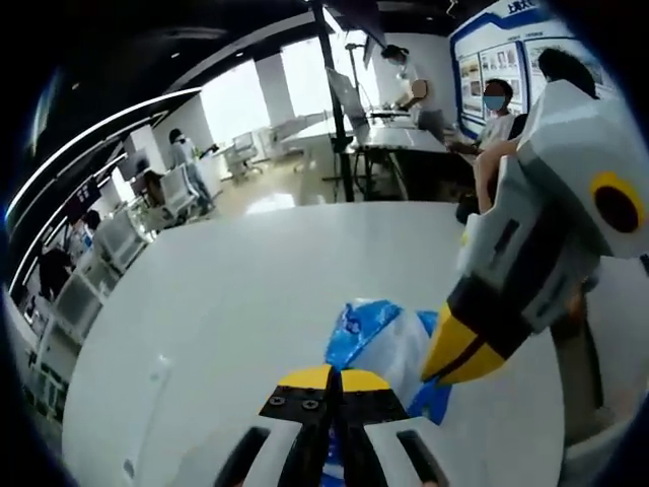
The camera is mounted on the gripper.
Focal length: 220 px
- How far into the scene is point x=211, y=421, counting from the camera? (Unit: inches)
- Around 7.2 in.
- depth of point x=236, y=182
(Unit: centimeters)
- The camera is 358.4 cm from point x=236, y=182.
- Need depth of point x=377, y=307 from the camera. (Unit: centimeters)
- Estimated at 14.3 cm.
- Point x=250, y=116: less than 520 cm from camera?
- yes
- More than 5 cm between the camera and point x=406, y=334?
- yes
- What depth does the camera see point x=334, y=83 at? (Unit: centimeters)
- 42.6 cm.
